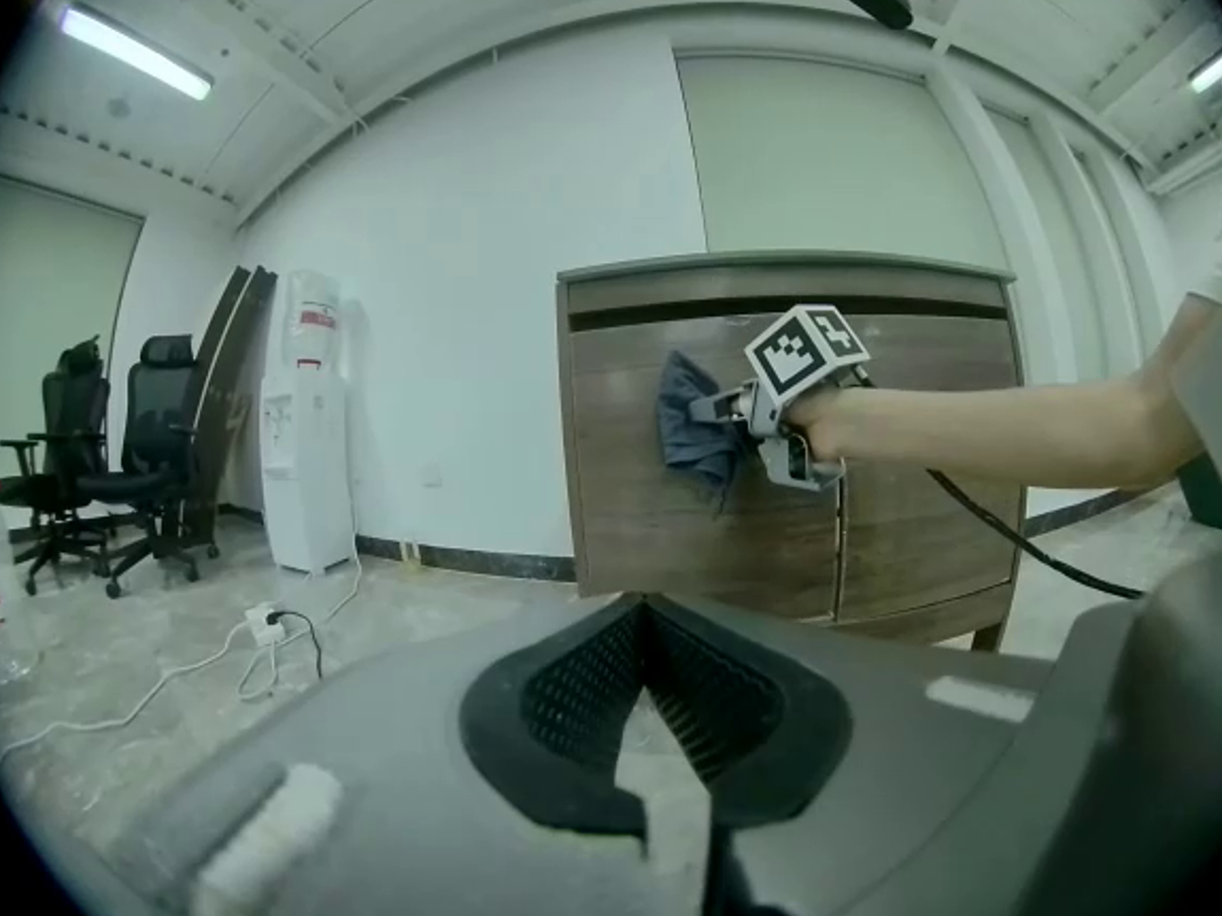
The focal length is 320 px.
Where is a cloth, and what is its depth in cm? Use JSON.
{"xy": [708, 451], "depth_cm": 36.4}
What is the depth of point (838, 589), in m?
0.393
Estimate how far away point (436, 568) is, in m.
1.096
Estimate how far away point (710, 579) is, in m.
0.421
